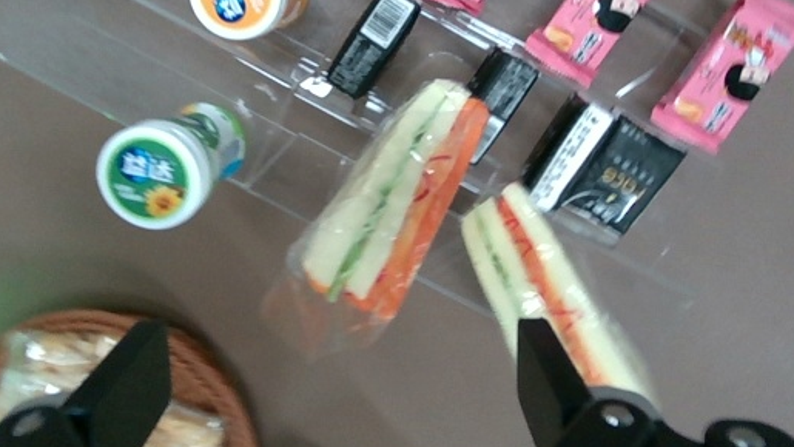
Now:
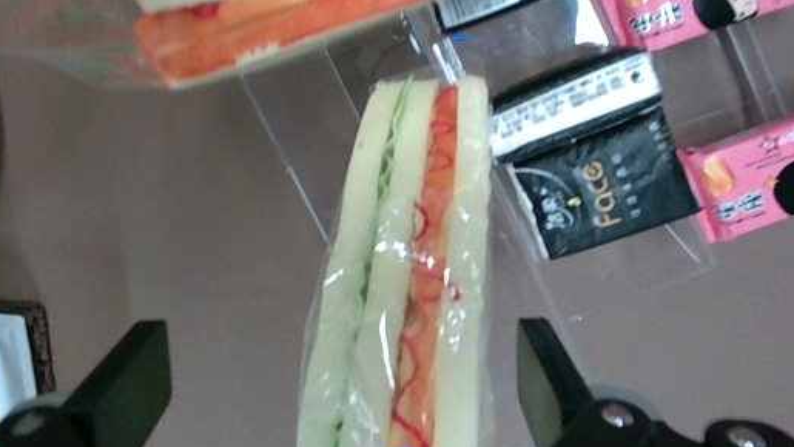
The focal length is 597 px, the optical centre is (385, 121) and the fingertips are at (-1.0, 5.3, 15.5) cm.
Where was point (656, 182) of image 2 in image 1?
[649, 157]
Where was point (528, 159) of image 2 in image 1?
[569, 193]
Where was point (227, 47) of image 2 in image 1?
[399, 283]
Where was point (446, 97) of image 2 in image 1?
[502, 205]
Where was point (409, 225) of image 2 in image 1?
[532, 293]
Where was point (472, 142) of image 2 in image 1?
[531, 218]
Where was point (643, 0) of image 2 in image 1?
[570, 43]
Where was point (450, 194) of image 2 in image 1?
[541, 261]
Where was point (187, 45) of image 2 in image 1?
[385, 297]
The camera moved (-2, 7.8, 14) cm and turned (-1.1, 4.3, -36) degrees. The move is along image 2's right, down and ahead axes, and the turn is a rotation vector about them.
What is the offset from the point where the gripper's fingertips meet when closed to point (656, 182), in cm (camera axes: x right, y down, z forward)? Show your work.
In image 1: (649, 157)
Lens distortion: small
With the camera's turn undone = (649, 157) rotated by (1.1, -4.3, 36) degrees = (534, 276)
Disparity in x = 534 - 656 = -122 px
Pixels from centre = 534 - 385 = 149 px
Depth = (focal length * move right - pixels from centre * move ahead) / disparity = (597 * (-2) - 149 * 14) / (-122) = (-1194 - 2086) / (-122) = -3280 / (-122) = 26.9 cm
Right of the camera = (x - centre x) * depth / focal length = (656 - 385) * 26.9 / 597 = 12.2 cm
Down from the camera = (y - centre y) * depth / focal length = (182 - 121) * 26.9 / 597 = 2.7 cm
From the fingertips = (right, down, depth) - fingertips = (12.2, 2.7, 26.9) - (-1.0, 5.3, 15.5) = (13.2, -2.6, 11.4) cm
Would the fingertips close on that exact spot? no
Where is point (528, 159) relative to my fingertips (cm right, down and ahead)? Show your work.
In image 1: (569, 193)
Lens distortion: small
With the camera's turn undone = (569, 193) rotated by (1.1, -4.3, 36) degrees = (451, 260)
Disparity in y = 260 - 159 = 101 px
Pixels from centre = 260 - 121 = 139 px
Depth = (focal length * move down - pixels from centre * move ahead) / disparity = (597 * 7.8 - 139 * 14) / 101 = (4656.6 - 1946) / 101 = 2710.6 / 101 = 26.8 cm
Right of the camera = (x - centre x) * depth / focal length = (528 - 385) * 26.8 / 597 = 6.4 cm
Down from the camera = (y - centre y) * depth / focal length = (159 - 121) * 26.8 / 597 = 1.7 cm
From the fingertips = (right, down, depth) - fingertips = (6.4, 1.7, 26.8) - (-1.0, 5.3, 15.5) = (7.4, -3.6, 11.3) cm
Would the fingertips close on that exact spot? no
